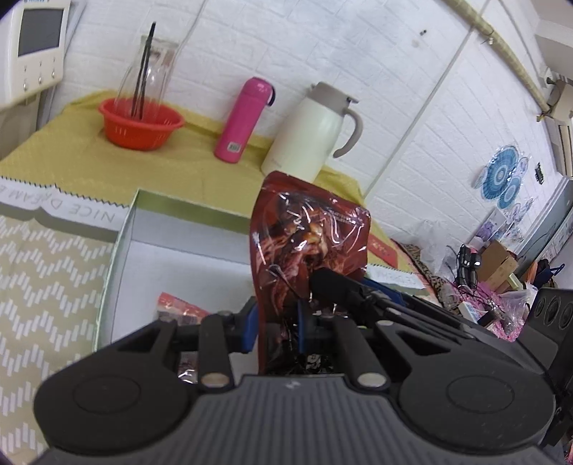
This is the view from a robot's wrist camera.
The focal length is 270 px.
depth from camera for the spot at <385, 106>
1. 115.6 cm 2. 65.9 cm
2.
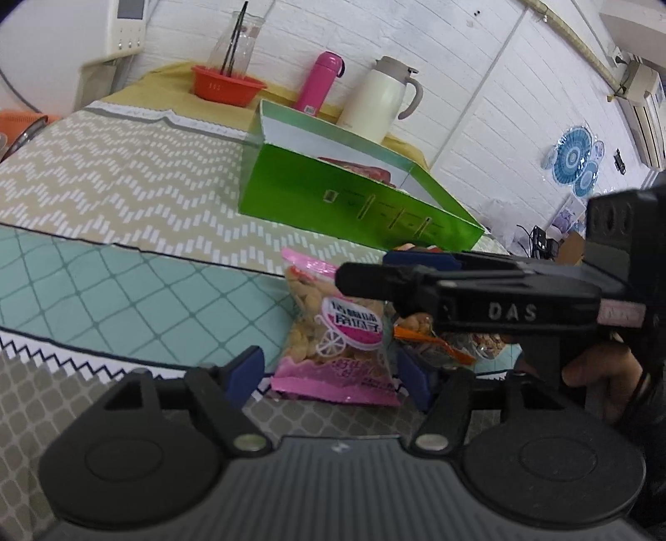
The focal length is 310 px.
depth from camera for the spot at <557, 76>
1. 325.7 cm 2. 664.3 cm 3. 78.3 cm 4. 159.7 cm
3.
